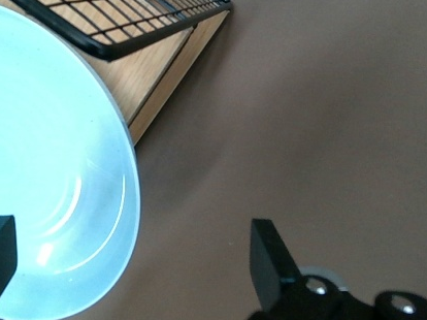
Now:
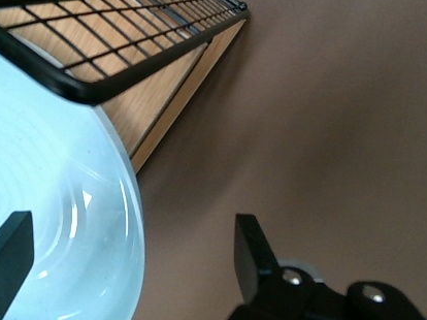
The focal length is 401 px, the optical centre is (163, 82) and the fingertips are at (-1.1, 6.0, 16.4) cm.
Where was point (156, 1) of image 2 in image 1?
out of view
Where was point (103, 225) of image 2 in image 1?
[103, 187]
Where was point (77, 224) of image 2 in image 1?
[81, 185]
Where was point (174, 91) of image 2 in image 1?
[164, 69]
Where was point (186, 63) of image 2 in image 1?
[174, 45]
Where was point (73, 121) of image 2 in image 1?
[78, 94]
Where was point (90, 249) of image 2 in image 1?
[92, 207]
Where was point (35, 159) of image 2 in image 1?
[44, 127]
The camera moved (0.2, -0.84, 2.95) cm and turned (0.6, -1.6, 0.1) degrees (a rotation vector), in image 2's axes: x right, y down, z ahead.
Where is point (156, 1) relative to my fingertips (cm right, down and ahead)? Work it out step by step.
In image 1: out of view, so can't triangulate
Estimated depth ≈ 16.7 cm
Right of the camera = (x − centre x) × depth ÷ focal length = (156 − 163) × 16.7 ÷ 401 = -0.3 cm
Down from the camera = (y − centre y) × depth ÷ focal length = (1 − 82) × 16.7 ÷ 401 = -3.4 cm
Offset = (right, down, depth) − fingertips = (-0.3, -3.4, 16.7) − (-1.1, 6.0, 16.4) = (0.8, -9.4, 0.3) cm
Would closing now pinch that exact spot? no
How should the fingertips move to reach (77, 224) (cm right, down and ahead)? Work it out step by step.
In image 1: (81, 185)
Lens distortion: small
With the camera's turn undone = (81, 185) rotated by (-0.6, 1.6, -0.1) degrees = (93, 189)
Shift in y = 189 − 224 = -35 px
Pixels from centre = 189 − 82 = 107 px
Depth = (focal length × move down − pixels from centre × move ahead) ÷ shift = (401 × (-0.84) − 107 × 2.95) ÷ (-35) = (-336.84 − 315.65) ÷ (-35) = -652.49 ÷ (-35) = 18.6 cm
Right of the camera = (x − centre x) × depth ÷ focal length = (77 − 163) × 18.6 ÷ 401 = -4.0 cm
Down from the camera = (y − centre y) × depth ÷ focal length = (224 − 82) × 18.6 ÷ 401 = 6.6 cm
Offset = (right, down, depth) − fingertips = (-4.0, 6.6, 18.6) − (-1.1, 6.0, 16.4) = (-2.9, 0.6, 2.2) cm
Would closing now pinch that exact spot? no
